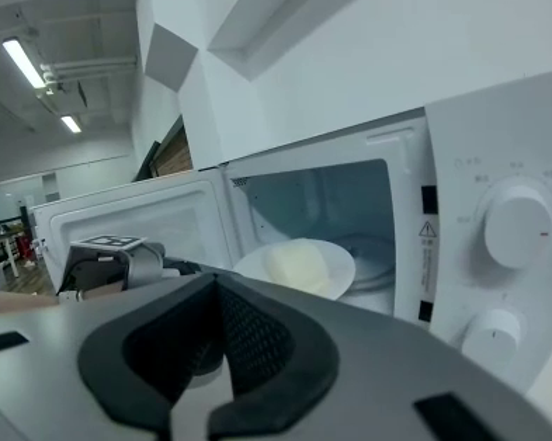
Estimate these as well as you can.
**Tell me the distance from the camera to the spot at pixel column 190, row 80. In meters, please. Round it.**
roughly 0.73 m

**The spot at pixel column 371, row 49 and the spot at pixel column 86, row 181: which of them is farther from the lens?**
the spot at pixel column 86, row 181

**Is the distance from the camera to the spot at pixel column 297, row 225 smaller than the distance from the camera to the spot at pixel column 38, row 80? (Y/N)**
Y

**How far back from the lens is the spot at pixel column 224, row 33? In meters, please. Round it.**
roughly 0.53 m

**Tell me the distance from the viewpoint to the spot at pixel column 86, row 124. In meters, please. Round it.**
roughly 3.31 m

